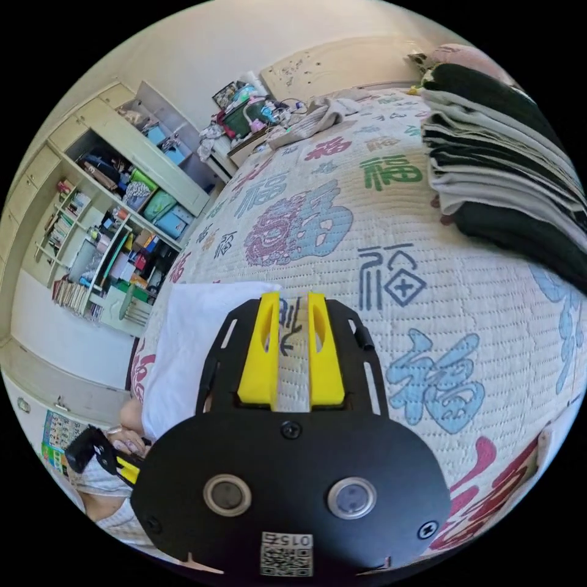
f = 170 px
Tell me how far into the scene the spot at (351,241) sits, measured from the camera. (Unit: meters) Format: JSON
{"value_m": 0.182}
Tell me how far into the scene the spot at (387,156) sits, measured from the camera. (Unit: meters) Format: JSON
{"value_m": 0.209}
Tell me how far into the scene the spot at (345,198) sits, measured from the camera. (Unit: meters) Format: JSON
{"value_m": 0.215}
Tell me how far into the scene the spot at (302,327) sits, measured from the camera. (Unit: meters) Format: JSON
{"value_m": 0.174}
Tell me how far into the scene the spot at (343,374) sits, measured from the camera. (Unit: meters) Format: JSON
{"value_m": 0.066}
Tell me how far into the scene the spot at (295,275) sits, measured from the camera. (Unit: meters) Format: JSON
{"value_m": 0.205}
